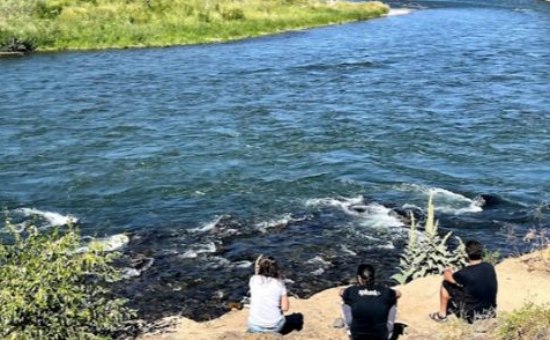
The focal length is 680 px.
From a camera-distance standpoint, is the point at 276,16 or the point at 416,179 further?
the point at 276,16

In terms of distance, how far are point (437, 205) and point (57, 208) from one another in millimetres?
10368

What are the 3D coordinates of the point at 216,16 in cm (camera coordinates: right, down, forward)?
(-555, -1460, 6407)

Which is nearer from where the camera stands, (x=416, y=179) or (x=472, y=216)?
(x=472, y=216)

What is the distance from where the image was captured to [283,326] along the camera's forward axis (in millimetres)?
10830

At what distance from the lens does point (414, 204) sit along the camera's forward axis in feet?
60.1

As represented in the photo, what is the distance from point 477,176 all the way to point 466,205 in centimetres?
282

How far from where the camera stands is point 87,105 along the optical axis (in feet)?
105

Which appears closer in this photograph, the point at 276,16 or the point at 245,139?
the point at 245,139

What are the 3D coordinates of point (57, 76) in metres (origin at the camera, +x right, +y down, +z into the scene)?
(-12.84, -5.50, 40.10)

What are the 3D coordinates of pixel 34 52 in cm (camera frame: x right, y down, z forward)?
(-1814, -886, 5120)

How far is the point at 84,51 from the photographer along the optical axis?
51.8 meters

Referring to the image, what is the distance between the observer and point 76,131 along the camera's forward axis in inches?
1069

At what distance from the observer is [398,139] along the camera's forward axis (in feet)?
83.5

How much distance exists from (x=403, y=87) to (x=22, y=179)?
21557 millimetres

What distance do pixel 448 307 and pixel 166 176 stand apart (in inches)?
485

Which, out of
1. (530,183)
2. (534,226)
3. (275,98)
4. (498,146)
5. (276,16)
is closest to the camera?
(534,226)

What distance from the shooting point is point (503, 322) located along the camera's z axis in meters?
9.88

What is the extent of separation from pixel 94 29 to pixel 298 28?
21.1 metres

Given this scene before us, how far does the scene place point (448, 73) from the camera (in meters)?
40.6

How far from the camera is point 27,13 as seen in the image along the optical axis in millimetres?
60288

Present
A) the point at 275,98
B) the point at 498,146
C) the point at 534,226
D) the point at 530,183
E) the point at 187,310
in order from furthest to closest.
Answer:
the point at 275,98
the point at 498,146
the point at 530,183
the point at 534,226
the point at 187,310

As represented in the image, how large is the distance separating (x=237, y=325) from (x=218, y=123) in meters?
17.5
